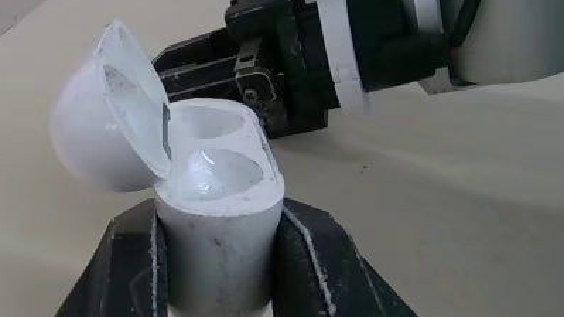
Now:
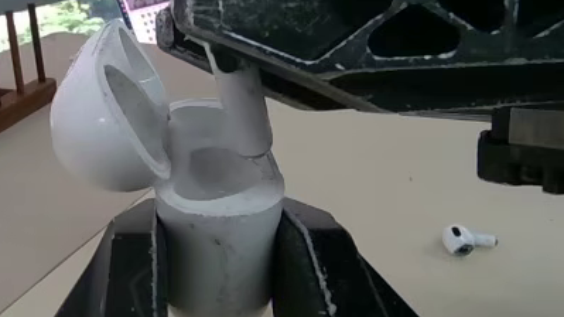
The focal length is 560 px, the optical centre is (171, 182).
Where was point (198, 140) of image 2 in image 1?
moved
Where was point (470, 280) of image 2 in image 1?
hidden
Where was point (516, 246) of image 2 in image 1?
hidden
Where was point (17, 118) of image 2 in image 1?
out of view
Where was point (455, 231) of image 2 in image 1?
hidden
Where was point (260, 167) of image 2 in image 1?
moved
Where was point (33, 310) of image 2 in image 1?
out of view
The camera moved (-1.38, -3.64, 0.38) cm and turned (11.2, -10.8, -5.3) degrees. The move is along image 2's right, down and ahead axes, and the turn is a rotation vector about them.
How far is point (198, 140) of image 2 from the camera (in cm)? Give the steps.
Match in image 1: it moved, so can't triangulate
Depth ≈ 9.5 cm
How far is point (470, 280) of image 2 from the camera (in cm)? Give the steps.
Match in image 1: hidden, so can't triangulate
Depth ≈ 27.3 cm
